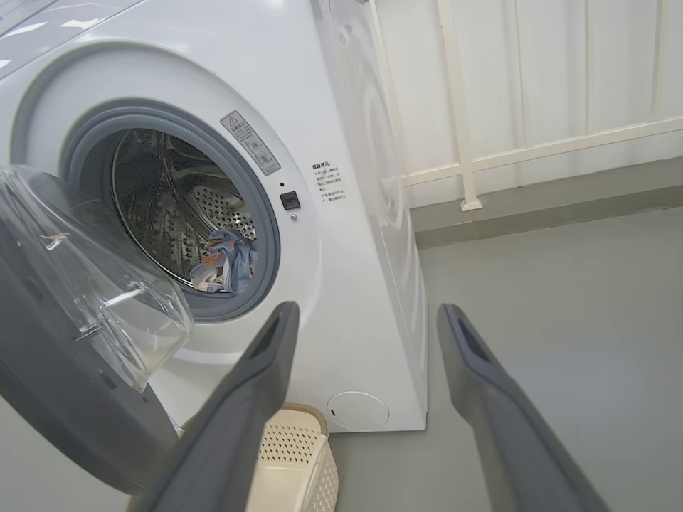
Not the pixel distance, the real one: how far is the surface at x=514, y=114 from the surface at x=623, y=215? 46.7 cm
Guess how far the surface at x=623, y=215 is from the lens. 103.1 cm
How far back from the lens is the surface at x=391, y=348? 49.1 cm
